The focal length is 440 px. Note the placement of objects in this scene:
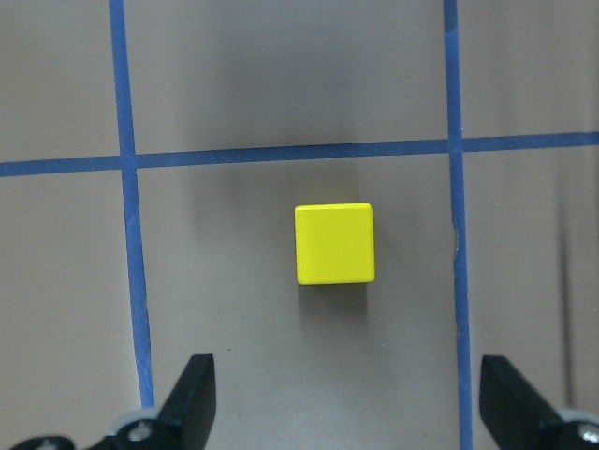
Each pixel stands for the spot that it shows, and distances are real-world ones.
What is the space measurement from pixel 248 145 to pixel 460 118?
0.525 feet

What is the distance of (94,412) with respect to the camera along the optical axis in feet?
1.118

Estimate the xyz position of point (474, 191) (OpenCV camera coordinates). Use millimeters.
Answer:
(127, -25, 333)

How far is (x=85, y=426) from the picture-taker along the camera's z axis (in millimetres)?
342

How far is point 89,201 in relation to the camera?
32.7 cm

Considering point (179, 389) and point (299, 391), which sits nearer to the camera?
point (179, 389)

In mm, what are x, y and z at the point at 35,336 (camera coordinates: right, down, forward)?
(-209, 86, 334)

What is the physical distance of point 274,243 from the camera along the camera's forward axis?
0.333 meters

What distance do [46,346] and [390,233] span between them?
278 millimetres

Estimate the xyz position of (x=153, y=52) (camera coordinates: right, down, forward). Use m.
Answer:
(-0.112, -0.125, 0.320)

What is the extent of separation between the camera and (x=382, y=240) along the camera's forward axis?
335mm

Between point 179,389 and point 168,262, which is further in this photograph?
point 168,262

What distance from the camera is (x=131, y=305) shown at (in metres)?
0.335

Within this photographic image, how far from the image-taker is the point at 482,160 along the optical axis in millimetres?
332

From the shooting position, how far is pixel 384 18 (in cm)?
32.2

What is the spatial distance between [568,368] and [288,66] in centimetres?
31.9

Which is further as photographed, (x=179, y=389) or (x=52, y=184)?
(x=52, y=184)

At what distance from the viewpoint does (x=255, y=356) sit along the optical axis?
1.117 feet

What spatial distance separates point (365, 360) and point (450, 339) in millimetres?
68

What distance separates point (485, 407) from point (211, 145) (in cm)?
25.6

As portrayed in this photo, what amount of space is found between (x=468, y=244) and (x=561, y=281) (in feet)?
0.259
